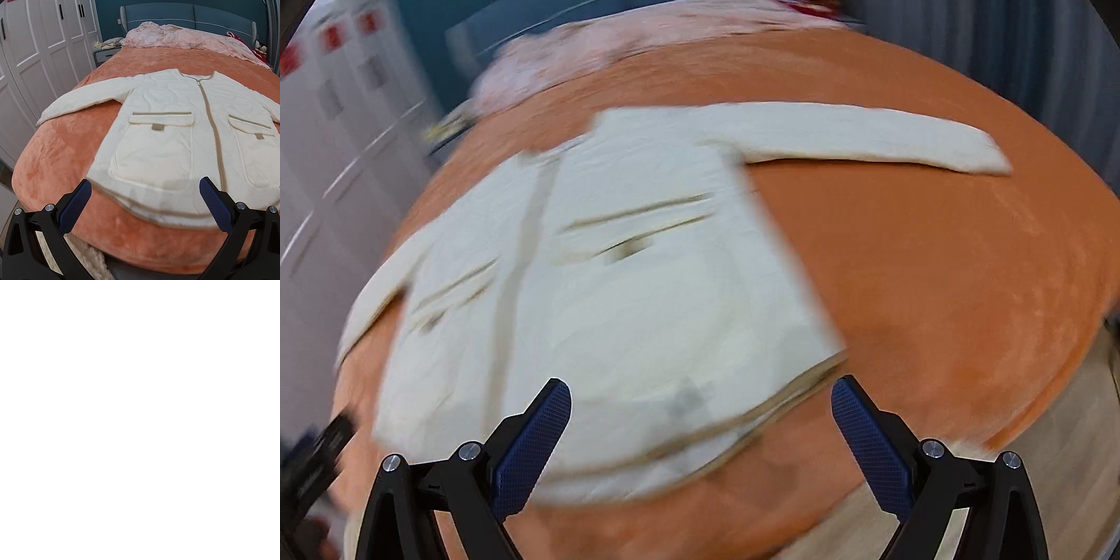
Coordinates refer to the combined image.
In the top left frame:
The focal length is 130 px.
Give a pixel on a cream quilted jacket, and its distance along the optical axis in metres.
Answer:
[166,129], 0.288 metres

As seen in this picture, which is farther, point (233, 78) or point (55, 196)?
point (233, 78)

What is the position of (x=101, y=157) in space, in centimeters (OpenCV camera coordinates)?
(-7.9, 3.6, 26.3)

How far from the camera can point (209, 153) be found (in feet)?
0.772

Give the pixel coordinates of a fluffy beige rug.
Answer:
[88,258]

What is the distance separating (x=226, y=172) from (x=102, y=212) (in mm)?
237

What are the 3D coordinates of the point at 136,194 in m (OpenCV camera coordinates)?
(-0.006, 0.089, 0.202)

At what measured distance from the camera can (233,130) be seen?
265mm

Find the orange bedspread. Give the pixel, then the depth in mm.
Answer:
[58, 150], 307 mm

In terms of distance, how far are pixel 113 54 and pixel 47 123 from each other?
1.543m

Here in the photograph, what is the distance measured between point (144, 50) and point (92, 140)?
42.59 inches

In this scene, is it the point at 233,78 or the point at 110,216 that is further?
the point at 233,78

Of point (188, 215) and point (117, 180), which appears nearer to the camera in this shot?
point (188, 215)

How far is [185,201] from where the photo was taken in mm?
182

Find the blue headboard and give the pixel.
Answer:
[187,15]

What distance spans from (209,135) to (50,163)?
15.17 inches

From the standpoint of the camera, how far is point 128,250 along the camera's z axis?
0.162m

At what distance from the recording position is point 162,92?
40.0 centimetres

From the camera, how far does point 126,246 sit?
0.165m

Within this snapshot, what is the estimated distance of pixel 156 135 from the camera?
27.9 cm

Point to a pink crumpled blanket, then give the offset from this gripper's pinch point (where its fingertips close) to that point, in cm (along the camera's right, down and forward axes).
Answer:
(177, 38), offset (35.9, -105.6, 88.2)

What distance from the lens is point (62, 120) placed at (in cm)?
40.0
